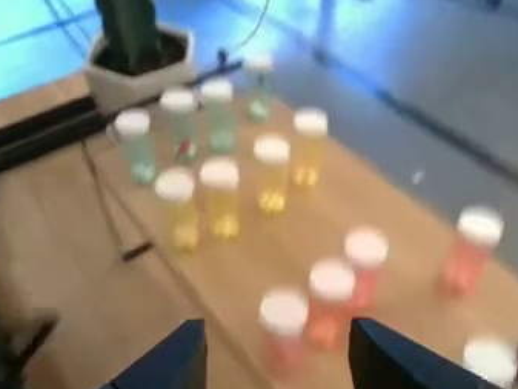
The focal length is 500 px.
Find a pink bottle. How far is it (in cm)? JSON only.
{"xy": [368, 246], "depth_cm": 30.1}
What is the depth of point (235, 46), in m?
2.535
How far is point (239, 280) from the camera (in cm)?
36.5
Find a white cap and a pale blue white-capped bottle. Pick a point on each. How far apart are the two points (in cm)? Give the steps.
White cap: pixel (285, 303), depth ≈ 27.5 cm
Pale blue white-capped bottle: pixel (131, 123), depth ≈ 39.4 cm
Gap in the image plane ≈ 17.1 cm
Depth gap = 39.4 − 27.5 = 11.9 cm
Straight-line distance = √(gap in the image plane² + depth gap²) = √(17.1² + 11.9²) = 20.8 cm
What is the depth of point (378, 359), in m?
0.089
